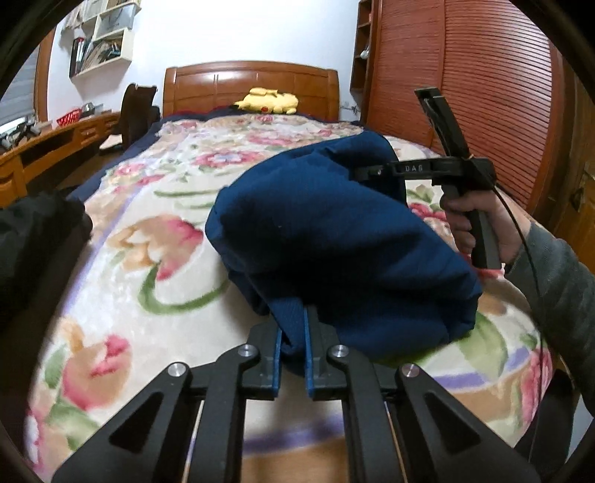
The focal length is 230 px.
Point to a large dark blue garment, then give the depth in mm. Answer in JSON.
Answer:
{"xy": [334, 230], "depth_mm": 115}

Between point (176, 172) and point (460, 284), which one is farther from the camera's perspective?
point (176, 172)

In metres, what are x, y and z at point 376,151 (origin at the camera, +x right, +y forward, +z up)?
(0.106, 0.267, 0.125)

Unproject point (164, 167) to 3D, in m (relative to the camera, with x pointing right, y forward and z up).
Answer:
(-0.373, 0.546, 0.226)

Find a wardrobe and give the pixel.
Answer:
(483, 93)

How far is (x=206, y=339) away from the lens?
16.9cm

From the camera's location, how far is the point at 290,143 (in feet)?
2.859

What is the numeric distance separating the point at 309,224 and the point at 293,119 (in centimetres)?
154.9

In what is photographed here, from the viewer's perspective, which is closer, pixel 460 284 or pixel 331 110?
pixel 460 284

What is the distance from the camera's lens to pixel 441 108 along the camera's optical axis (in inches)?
6.99

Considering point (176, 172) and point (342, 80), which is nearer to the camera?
point (176, 172)

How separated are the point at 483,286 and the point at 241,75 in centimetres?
194.5

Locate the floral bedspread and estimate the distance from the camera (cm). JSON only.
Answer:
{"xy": [148, 230], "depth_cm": 28.9}

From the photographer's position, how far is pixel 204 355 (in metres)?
0.154

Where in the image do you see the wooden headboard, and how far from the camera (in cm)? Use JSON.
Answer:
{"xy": [252, 83], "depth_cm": 143.9}

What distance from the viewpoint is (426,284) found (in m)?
0.132

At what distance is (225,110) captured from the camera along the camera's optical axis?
1.315 meters

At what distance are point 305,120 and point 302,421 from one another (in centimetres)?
162.5

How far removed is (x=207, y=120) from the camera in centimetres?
125.8

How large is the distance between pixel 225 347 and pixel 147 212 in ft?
0.977

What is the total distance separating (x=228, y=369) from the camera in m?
0.065
